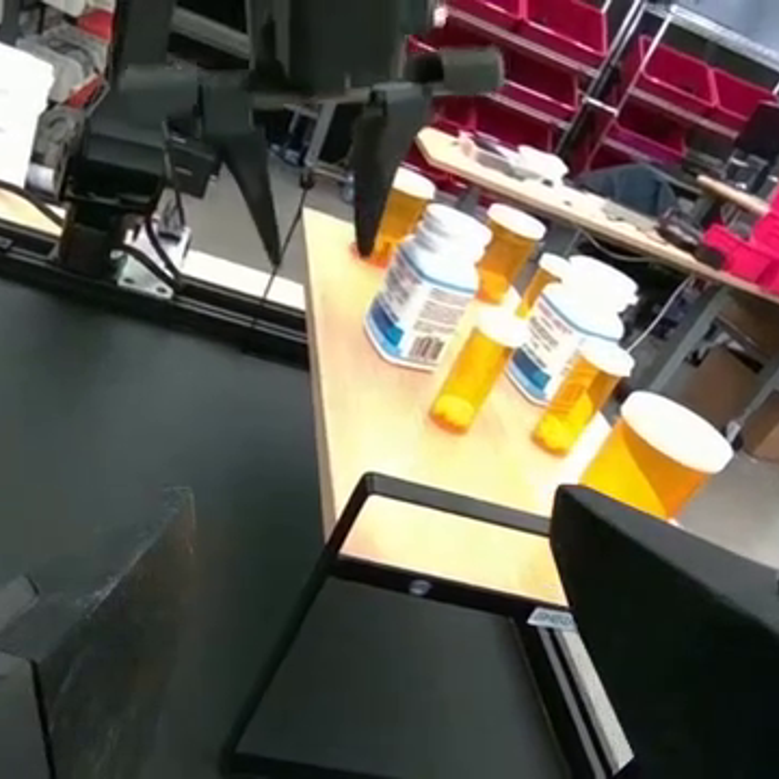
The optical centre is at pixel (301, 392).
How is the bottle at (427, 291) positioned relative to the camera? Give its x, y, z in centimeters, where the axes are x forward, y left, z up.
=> 37.6, -6.6, 5.4
